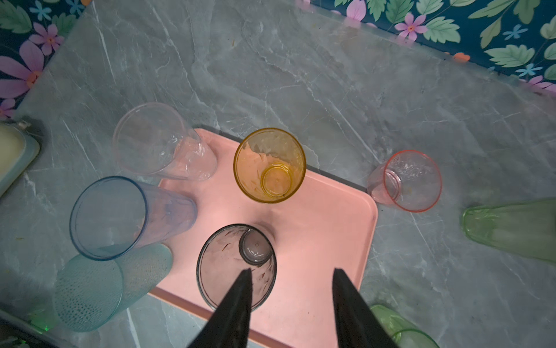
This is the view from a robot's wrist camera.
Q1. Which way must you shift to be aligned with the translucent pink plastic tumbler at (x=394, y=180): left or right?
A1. right

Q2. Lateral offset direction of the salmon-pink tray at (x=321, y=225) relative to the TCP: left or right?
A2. right

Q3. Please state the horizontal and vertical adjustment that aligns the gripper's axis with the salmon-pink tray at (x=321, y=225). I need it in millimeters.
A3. 60 right, 150 down

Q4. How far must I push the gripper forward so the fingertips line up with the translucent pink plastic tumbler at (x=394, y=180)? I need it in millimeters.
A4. 257

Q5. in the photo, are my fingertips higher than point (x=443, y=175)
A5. no

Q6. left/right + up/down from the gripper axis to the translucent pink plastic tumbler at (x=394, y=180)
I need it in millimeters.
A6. 199 right, 92 down

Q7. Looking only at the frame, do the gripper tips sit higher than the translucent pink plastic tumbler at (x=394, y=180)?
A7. no

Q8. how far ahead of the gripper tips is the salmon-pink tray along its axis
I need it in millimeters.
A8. 208

